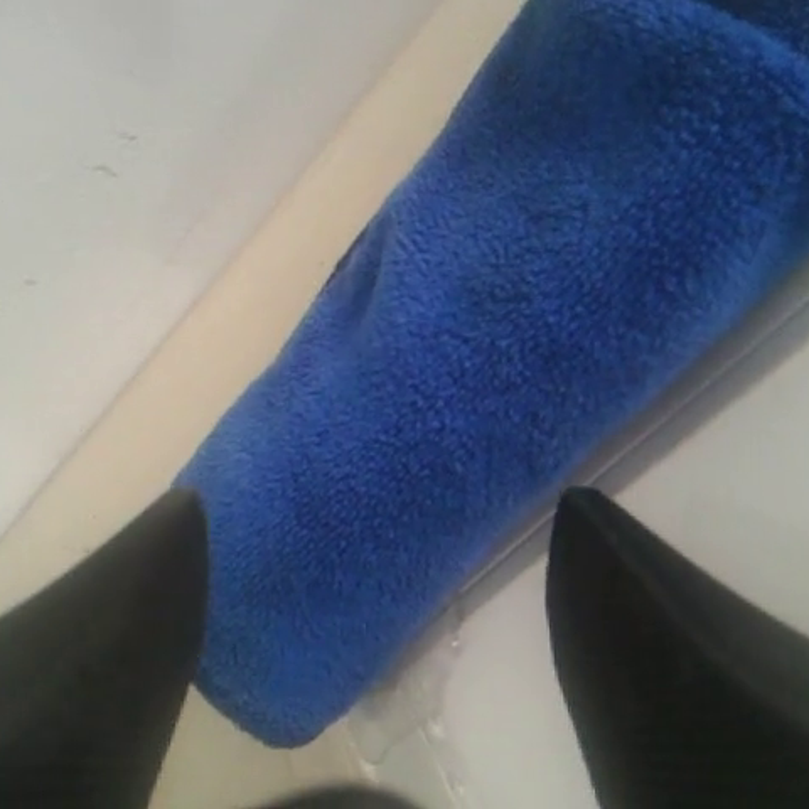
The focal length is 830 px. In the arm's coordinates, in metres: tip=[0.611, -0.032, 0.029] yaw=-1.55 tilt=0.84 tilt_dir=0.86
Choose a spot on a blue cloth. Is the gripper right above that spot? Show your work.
Blue cloth: at (642, 159)
Where the gripper would land: (555, 569)
Gap right in the image ≈ 0.036 m
Gap up in the image ≈ 0.059 m
Image right, in the arm's axes = (cos(yaw), sin(yaw)) = (cos(-1.55), sin(-1.55)) = (0.021, -1.000)
Image up, in the arm's axes = (-sin(yaw), cos(yaw)) = (1.000, 0.021)
Move = gap right × image right + gap up × image up = 0.036 × (0.021, -1.000) + 0.059 × (1.000, 0.021) = (0.060, -0.035) m
New position = tip + move = (0.611, -0.032) + (0.060, -0.035) = (0.671, -0.067) m
Length of the move = √(0.060² + (-0.035)²) = 0.069 m
Lined up (within 0.02 m)? 0.069 ≥ 0.02, so no
